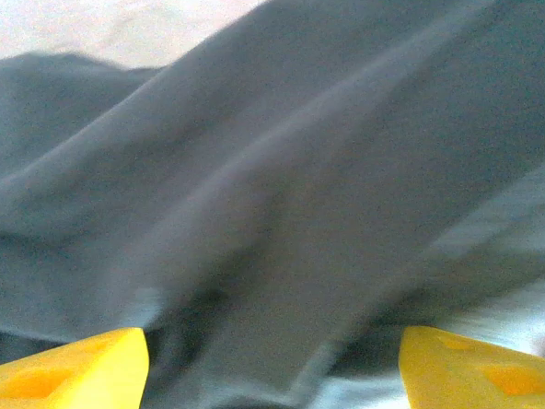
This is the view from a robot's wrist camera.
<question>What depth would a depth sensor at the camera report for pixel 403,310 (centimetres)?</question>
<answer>8.7</answer>
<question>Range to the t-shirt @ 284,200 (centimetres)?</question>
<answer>9.5</answer>
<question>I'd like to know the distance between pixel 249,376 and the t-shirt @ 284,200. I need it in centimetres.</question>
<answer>5.0</answer>
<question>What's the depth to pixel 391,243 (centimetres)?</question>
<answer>8.2</answer>
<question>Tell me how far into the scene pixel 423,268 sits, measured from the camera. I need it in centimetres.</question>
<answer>8.0</answer>
